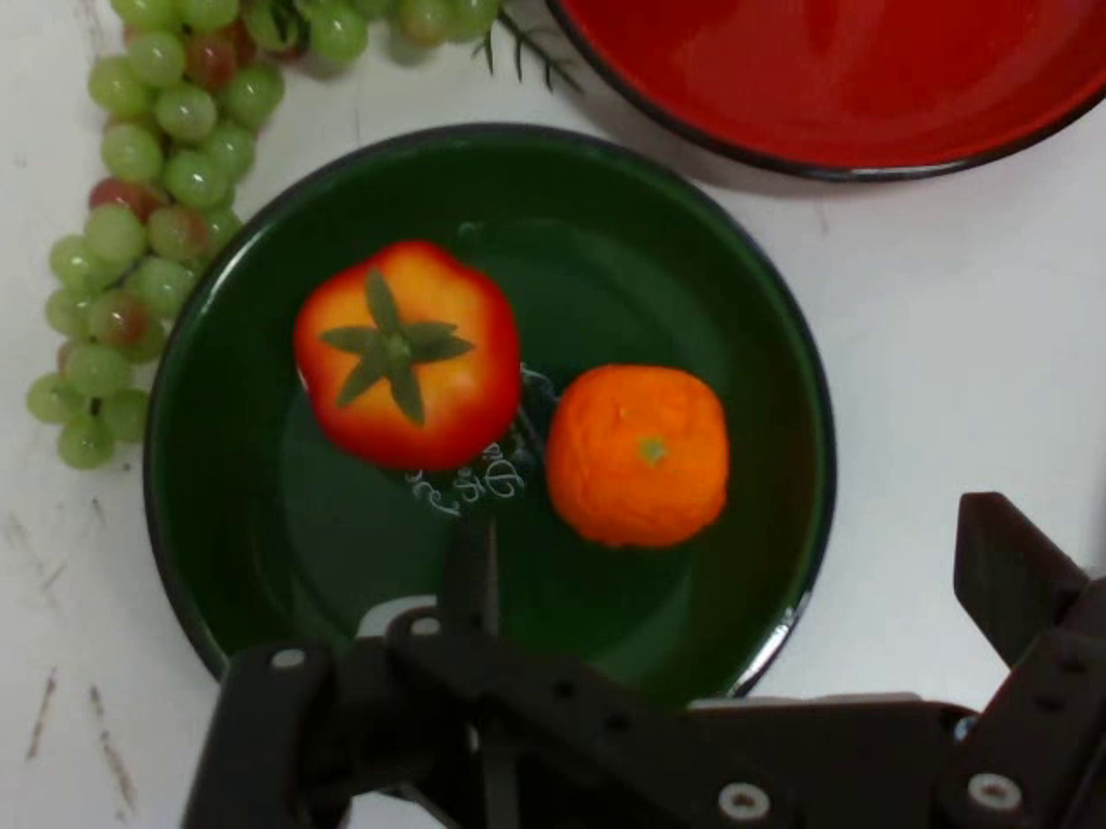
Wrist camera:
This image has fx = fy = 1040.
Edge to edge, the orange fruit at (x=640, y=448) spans 56 mm.
